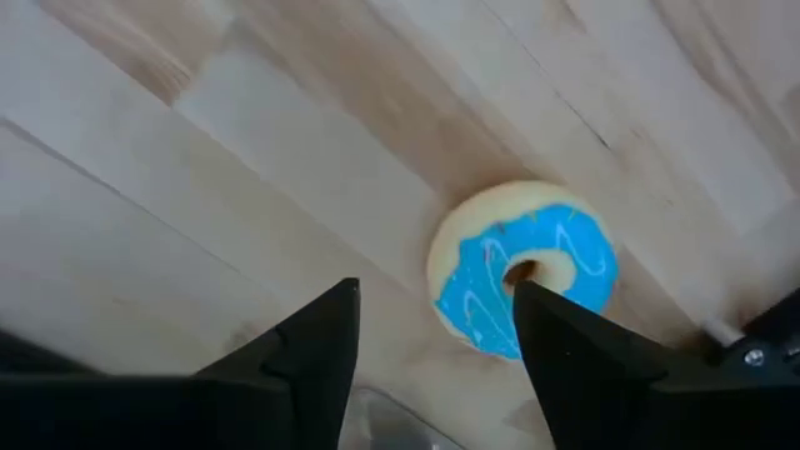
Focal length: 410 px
* **the donut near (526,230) offset left or right of the jaws:** Right 1.6 inches
* **the donut range from camera:** 6.4 inches
